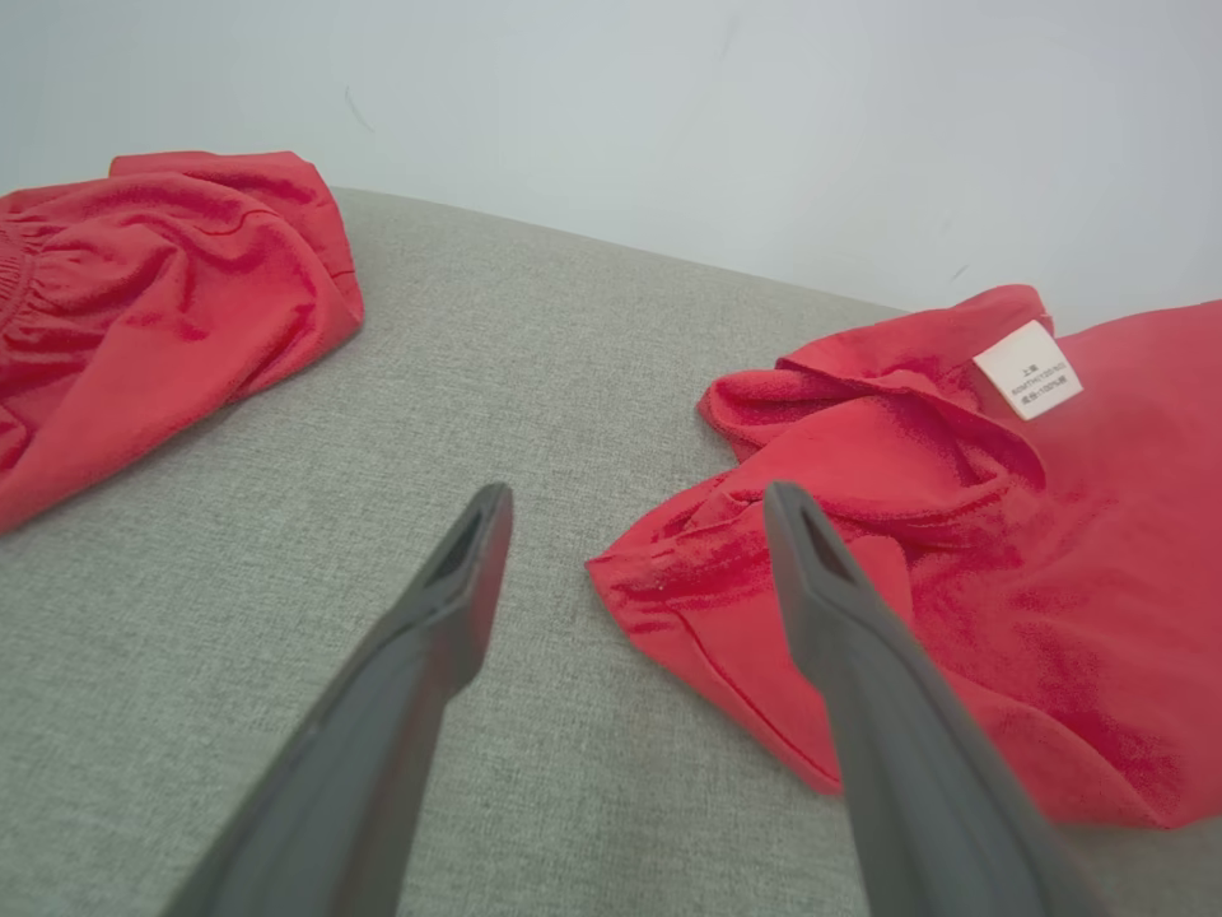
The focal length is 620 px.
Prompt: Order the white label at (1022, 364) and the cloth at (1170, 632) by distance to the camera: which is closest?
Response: Closer: the cloth

